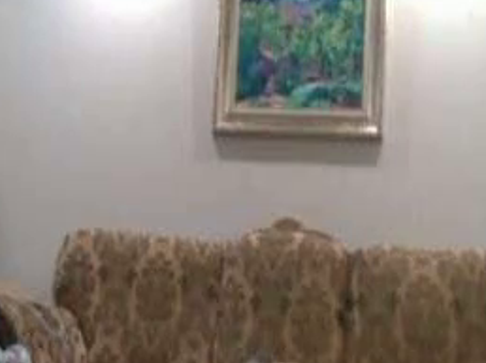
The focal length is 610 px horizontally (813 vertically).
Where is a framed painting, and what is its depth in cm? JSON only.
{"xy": [300, 49], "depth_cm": 282.3}
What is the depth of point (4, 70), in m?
3.089
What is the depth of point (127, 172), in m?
2.925
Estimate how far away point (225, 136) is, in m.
2.855
